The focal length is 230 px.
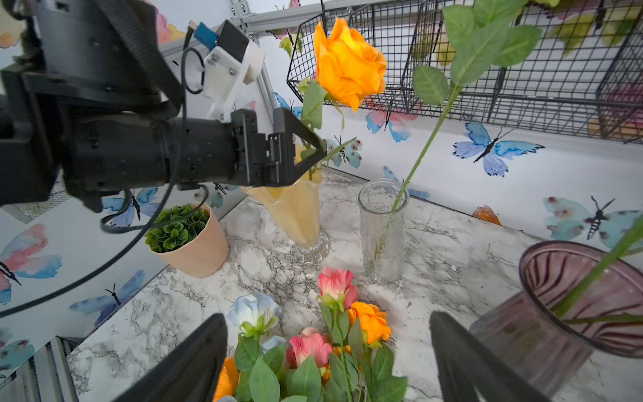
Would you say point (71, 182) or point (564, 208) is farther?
point (564, 208)

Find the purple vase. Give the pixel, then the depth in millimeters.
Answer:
(577, 308), 225 millimeters

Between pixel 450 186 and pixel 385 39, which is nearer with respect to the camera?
pixel 385 39

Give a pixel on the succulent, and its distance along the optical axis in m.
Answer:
[178,226], 0.472 m

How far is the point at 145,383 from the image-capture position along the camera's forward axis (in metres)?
0.061

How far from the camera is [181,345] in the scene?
0.243 feet

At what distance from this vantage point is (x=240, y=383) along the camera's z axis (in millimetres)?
315

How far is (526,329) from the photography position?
244 mm

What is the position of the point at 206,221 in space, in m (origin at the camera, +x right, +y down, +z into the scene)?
(-0.267, 0.046, 0.517)

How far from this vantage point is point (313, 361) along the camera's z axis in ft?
0.984

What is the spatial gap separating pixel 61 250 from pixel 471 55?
30.09 inches

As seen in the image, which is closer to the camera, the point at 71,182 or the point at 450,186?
the point at 71,182

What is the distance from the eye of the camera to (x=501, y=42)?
0.221 metres

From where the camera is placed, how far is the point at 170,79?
0.146 metres

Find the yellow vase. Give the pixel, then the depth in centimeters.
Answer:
(295, 208), 36.4 centimeters

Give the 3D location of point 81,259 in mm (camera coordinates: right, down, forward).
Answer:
(-525, 120, 488)

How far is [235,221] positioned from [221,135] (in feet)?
1.577

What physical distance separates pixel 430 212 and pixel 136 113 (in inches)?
22.01

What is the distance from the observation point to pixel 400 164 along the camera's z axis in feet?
1.923

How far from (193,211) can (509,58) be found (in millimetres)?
572
